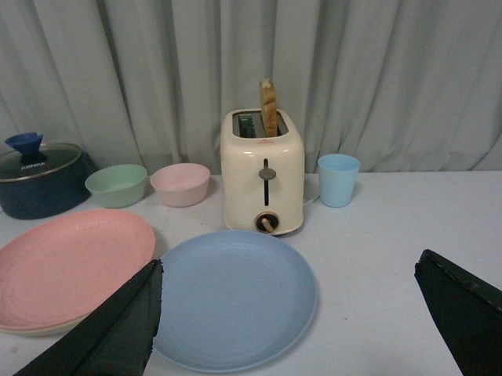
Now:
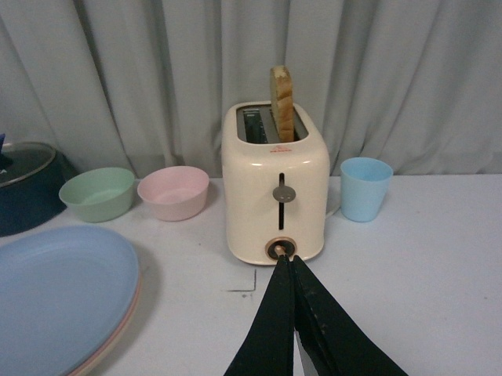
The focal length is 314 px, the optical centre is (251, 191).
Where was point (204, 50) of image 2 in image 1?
[207, 67]
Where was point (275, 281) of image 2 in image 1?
on the gripper
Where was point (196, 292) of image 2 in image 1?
[199, 256]
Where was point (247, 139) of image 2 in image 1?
[240, 135]
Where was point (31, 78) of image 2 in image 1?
[66, 89]
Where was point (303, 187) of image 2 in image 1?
[283, 170]
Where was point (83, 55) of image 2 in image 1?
[109, 70]
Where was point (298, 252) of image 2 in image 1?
[281, 225]
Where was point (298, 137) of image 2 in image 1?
[280, 133]
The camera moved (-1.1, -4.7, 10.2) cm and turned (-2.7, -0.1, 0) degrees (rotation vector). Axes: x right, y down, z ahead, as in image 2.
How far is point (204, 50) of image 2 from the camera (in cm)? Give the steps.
Match in image 1: (207, 67)
Lens distortion: small
With the camera's turn undone = (207, 67) rotated by (2.7, 0.1, 0) degrees = (207, 50)
Parallax in x = 207 − 204 = 3 px, too small to triangulate
Depth by eye ≈ 45.7 cm
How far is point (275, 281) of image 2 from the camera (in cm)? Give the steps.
Match in image 1: it moves with the camera, so can't triangulate
Depth by eye ≈ 8.4 cm
